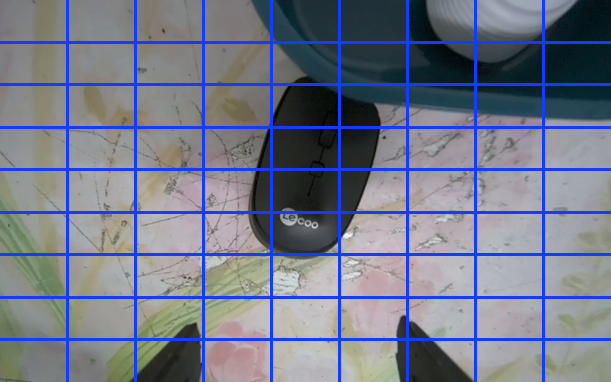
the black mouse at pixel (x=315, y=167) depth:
12 centimetres
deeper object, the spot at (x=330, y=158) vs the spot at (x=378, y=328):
the spot at (x=378, y=328)
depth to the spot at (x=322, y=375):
21 centimetres
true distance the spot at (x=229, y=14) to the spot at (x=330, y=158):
9 centimetres
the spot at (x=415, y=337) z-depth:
9 centimetres
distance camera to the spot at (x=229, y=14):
13 centimetres
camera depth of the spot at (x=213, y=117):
14 centimetres
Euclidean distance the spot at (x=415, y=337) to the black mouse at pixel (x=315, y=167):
8 centimetres
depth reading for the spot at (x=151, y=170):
15 centimetres
